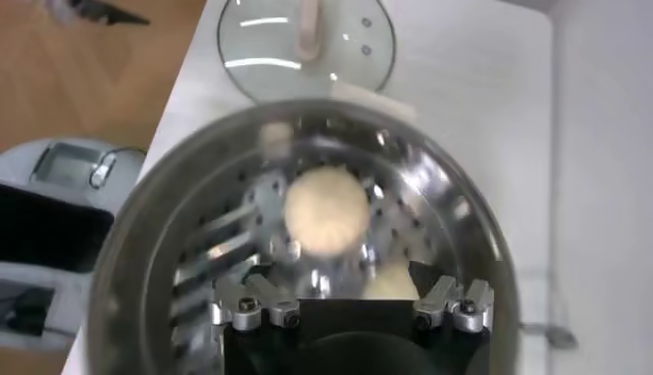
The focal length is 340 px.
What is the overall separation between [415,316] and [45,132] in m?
1.519

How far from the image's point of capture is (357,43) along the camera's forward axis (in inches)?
21.57

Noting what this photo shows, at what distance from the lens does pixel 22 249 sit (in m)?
0.735

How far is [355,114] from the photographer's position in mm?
285

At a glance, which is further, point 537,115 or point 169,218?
point 537,115

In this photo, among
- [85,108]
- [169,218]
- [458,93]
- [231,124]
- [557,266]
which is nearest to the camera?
[231,124]

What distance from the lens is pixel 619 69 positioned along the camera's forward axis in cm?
45.2

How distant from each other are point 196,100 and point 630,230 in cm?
63.4

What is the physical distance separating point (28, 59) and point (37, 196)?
33.52 inches

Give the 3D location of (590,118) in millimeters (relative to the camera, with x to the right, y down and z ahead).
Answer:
(379, -103, 483)

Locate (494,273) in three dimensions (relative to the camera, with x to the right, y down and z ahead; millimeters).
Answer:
(123, 64, 250)

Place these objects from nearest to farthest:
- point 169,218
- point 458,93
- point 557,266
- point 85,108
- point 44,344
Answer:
1. point 169,218
2. point 557,266
3. point 458,93
4. point 44,344
5. point 85,108

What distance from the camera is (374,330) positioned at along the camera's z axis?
14.4cm

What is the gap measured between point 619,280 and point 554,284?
0.091m

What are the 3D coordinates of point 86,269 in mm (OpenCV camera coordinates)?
(-641, 212, 869)

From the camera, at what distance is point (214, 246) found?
1.000ft

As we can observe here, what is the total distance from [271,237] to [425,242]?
5.67 inches

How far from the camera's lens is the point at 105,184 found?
0.954 metres

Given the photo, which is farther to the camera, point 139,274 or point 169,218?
point 169,218

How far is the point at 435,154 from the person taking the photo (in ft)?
0.879

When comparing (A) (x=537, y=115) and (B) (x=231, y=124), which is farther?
(A) (x=537, y=115)

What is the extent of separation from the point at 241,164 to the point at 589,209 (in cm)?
47.6

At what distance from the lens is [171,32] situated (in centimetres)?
135.8
